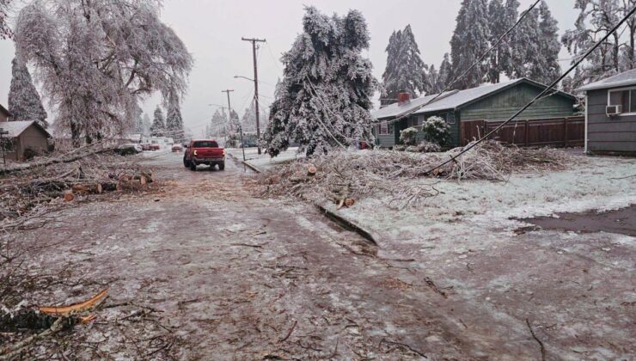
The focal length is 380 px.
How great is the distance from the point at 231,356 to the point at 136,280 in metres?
2.20

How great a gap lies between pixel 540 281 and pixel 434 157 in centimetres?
802

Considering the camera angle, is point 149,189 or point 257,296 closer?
point 257,296

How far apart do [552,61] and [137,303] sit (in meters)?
51.7

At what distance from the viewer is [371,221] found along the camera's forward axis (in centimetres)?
717

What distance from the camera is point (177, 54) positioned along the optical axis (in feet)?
93.3

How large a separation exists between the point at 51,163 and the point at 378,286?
545 inches

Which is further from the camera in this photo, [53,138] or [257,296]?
[53,138]

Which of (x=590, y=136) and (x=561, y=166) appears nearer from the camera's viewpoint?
(x=561, y=166)

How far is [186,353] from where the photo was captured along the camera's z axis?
2906 millimetres

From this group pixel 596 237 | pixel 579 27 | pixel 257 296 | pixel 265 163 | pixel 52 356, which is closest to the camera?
pixel 52 356

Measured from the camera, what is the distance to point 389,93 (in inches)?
2160

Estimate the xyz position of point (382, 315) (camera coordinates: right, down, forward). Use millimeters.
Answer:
(598, 1239, 3504)

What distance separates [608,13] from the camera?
27.5 m

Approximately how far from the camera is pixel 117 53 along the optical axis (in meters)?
25.7

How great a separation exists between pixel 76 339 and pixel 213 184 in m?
11.9

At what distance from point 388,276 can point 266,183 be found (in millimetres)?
9292

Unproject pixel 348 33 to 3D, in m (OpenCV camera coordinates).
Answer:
(1.59, -7.69, 19.84)

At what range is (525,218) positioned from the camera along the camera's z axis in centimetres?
671

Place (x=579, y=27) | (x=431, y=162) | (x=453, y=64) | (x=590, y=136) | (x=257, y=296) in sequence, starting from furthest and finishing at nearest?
(x=453, y=64) > (x=579, y=27) > (x=590, y=136) > (x=431, y=162) > (x=257, y=296)

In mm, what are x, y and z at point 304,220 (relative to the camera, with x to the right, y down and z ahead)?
(-282, 845, 8047)

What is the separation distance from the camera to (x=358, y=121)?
1948cm

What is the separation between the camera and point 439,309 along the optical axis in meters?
3.61
